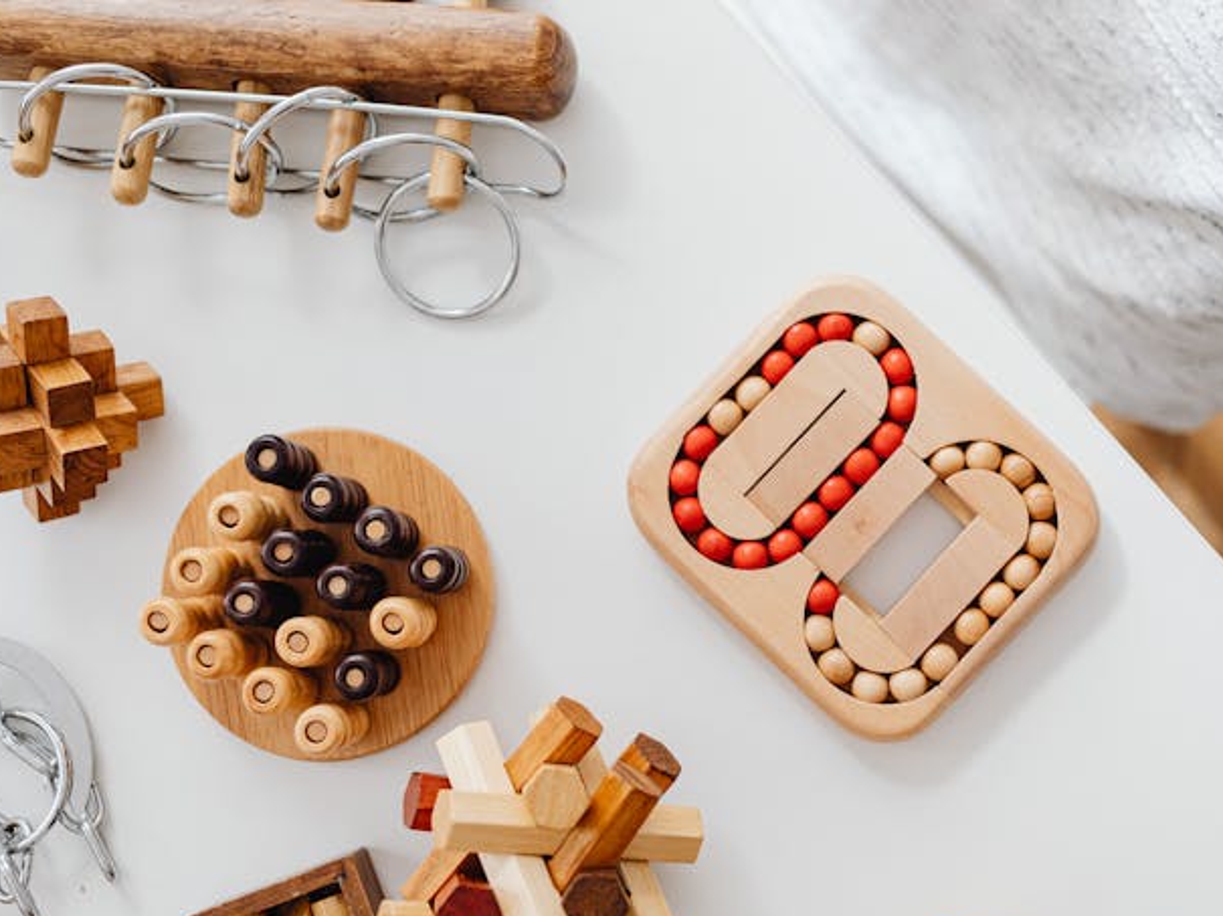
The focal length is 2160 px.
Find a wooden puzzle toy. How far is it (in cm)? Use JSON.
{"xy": [843, 494], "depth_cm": 63.3}
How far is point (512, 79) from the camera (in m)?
0.612
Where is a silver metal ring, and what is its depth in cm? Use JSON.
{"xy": [395, 142], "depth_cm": 61.2}
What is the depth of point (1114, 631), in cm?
63.6
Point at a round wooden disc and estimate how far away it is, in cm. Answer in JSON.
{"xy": [417, 664], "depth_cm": 65.0}
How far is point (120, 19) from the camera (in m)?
0.624
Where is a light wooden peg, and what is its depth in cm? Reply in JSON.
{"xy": [247, 160], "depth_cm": 62.3}
